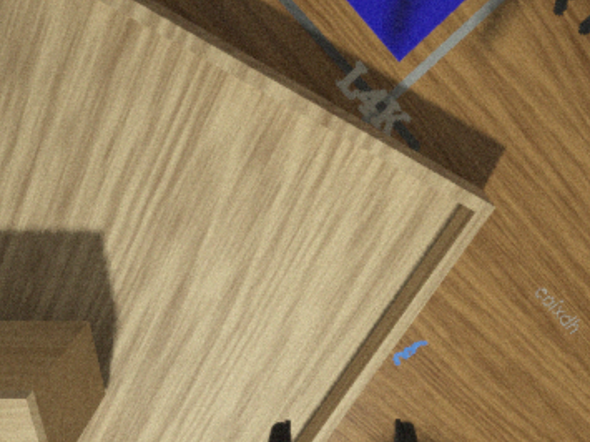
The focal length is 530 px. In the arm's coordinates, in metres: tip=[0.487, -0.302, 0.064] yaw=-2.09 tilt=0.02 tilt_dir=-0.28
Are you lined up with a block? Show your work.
Block: at (2, 397)
Where the gripper would land: (343, 268)
Offset right in the picture ~ -0.090 m
Offset up in the picture ~ -0.019 m
Picture right, in the arm's axes = (cos(yaw), sin(yaw)) = (cos(-2.09), sin(-2.09)) = (-0.496, -0.868)
Picture up, in the arm's axes = (-sin(yaw), cos(yaw)) = (0.868, -0.496)
Move = offset right * picture right + offset up * picture up = -0.090 * (-0.496, -0.868) + (-0.019) * (0.868, -0.496) = (0.028, 0.088) m
Target = tip + move = (0.487, -0.302) + (0.028, 0.088) = (0.515, -0.214) m
Length of the move = sqrt(0.028**2 + 0.088**2) = 0.092 m
Lined up (within 0.02 m)? 0.092 >= 0.02, so no
